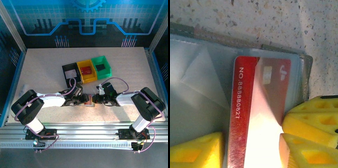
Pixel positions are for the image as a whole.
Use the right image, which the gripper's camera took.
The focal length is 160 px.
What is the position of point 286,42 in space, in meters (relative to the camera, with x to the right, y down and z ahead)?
(0.025, -0.031, 0.120)

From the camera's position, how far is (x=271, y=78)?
0.098 meters

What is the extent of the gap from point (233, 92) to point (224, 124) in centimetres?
2.4

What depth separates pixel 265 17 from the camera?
104 millimetres

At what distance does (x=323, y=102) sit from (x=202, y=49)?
100 millimetres

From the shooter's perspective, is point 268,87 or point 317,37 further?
point 317,37

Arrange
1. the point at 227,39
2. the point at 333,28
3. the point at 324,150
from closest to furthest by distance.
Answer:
the point at 324,150 → the point at 227,39 → the point at 333,28

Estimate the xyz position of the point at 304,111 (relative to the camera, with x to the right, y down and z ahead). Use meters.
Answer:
(0.038, 0.021, 0.117)

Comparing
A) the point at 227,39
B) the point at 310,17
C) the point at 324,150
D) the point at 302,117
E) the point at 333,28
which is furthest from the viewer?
the point at 333,28

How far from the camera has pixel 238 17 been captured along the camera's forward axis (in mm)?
92

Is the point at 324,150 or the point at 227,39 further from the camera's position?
the point at 227,39

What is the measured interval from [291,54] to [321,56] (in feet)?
0.194

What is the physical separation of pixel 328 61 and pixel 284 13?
0.078 meters

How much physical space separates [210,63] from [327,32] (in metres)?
0.123

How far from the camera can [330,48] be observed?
161 millimetres

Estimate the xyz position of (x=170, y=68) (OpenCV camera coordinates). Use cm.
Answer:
(-3.9, -0.7, 7.1)

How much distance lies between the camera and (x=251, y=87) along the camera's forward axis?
0.288 ft

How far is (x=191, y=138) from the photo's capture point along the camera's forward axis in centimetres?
8.3

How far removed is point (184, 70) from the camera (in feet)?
0.246

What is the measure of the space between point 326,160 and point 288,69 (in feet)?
0.198

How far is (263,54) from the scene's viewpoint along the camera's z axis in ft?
0.294

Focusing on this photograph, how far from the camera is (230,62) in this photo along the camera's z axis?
3.59 inches

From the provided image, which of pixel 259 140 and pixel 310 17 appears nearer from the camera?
pixel 259 140
